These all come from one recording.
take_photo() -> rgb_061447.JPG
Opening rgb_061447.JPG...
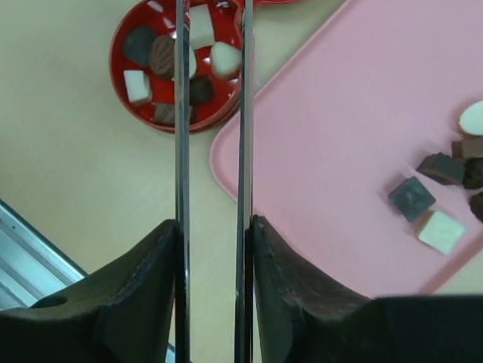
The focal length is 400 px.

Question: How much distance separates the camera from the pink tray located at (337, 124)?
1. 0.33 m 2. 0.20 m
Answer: 1.

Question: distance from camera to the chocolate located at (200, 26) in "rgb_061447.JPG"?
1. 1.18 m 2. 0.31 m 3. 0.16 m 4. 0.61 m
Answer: 2.

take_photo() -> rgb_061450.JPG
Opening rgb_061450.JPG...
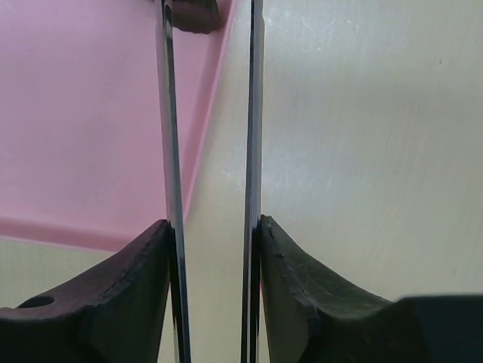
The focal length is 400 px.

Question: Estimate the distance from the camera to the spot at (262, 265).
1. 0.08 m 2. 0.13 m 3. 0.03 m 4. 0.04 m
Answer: 2.

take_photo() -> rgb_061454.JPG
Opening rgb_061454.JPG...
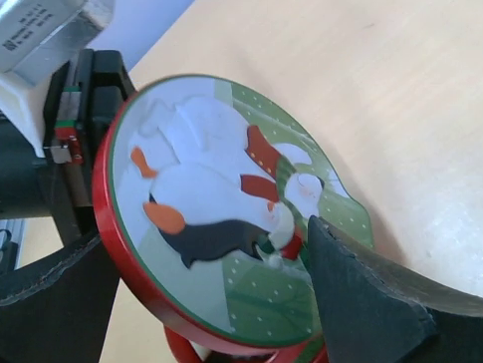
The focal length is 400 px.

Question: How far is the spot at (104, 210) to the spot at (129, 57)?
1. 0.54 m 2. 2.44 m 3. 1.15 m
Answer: 1.

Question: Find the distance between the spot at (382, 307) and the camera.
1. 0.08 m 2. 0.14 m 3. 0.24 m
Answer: 1.

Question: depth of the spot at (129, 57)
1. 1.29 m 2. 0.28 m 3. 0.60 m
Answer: 3.

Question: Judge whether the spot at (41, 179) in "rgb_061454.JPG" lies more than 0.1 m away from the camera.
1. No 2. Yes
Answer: 2.

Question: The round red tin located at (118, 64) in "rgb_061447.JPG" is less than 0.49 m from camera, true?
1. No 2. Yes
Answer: 2.

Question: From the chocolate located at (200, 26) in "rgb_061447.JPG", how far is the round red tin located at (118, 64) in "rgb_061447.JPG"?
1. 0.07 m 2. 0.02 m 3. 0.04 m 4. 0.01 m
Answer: 1.

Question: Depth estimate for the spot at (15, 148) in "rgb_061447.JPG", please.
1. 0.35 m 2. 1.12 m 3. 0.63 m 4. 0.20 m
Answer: 1.

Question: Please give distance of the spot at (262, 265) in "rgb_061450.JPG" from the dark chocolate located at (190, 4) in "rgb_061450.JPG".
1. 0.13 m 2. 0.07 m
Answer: 1.

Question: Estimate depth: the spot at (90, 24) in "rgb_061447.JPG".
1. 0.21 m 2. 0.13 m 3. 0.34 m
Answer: 3.

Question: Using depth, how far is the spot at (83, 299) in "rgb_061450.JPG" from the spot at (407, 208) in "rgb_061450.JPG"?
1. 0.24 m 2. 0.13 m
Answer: 1.

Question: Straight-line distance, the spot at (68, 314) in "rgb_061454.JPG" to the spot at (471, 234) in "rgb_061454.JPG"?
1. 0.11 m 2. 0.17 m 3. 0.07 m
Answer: 2.

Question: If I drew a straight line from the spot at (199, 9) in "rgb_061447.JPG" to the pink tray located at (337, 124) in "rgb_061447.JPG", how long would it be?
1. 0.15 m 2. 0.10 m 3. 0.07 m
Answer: 1.

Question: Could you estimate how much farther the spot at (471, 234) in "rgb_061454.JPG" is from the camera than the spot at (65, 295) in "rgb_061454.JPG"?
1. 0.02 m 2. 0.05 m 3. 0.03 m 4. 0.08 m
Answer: 4.

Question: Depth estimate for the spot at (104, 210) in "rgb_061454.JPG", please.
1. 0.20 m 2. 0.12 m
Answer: 2.

